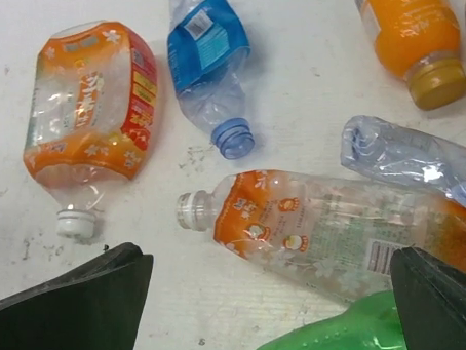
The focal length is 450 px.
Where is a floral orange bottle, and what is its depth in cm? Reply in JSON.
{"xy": [410, 20], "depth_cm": 31.4}
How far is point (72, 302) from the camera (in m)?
0.094
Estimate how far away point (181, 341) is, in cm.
33.4
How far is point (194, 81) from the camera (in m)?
0.401
